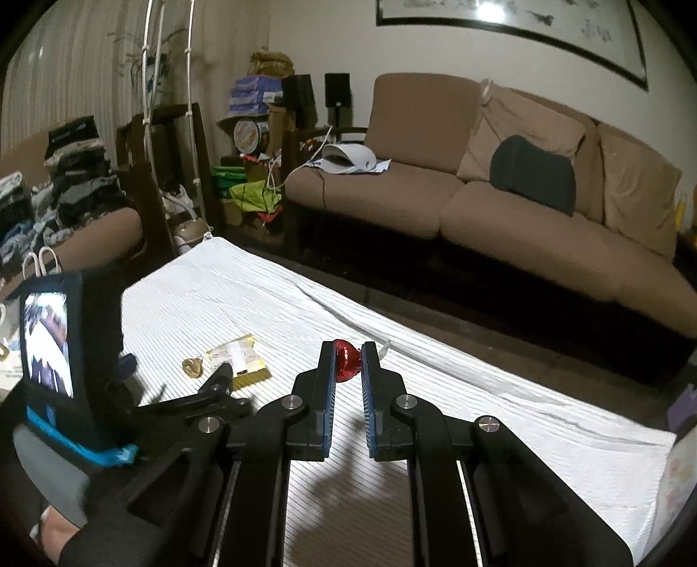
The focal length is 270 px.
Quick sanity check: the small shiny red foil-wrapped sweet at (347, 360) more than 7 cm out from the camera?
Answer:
Yes
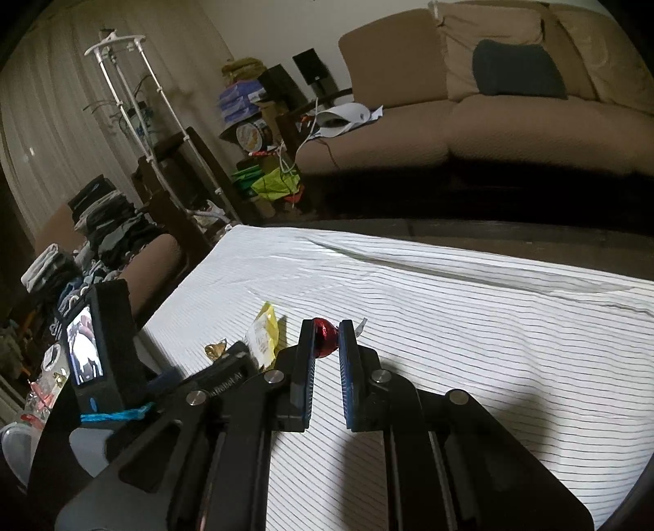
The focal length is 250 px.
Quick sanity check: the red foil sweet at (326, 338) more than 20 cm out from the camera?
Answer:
No
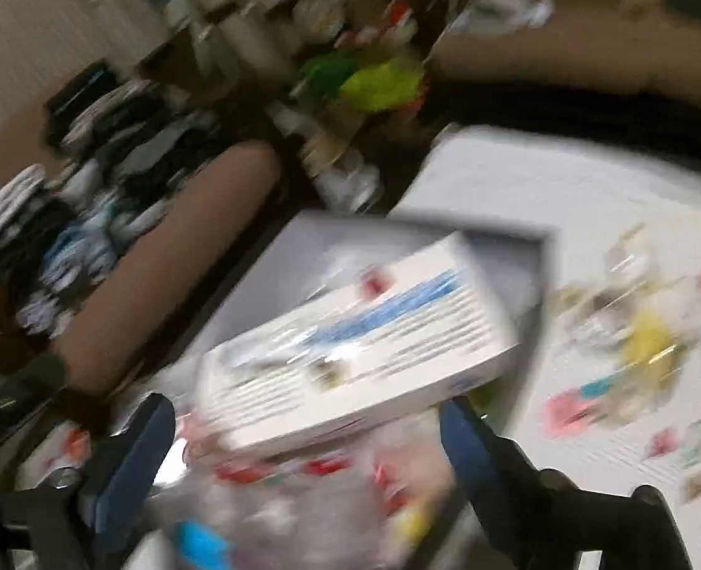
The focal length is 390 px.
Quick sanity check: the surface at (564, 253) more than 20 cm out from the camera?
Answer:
Yes
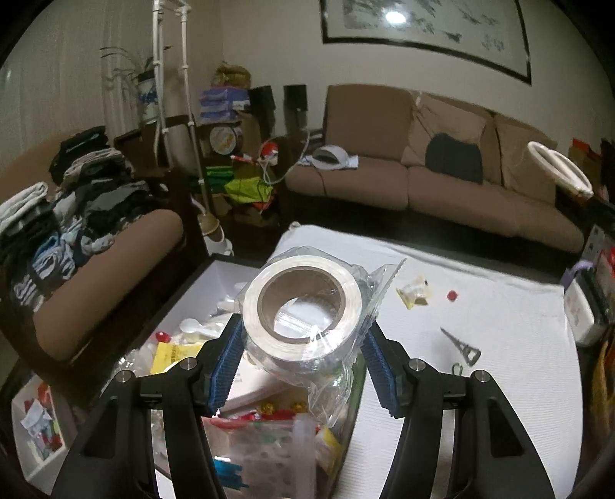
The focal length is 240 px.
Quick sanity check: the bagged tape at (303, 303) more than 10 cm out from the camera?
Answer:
Yes
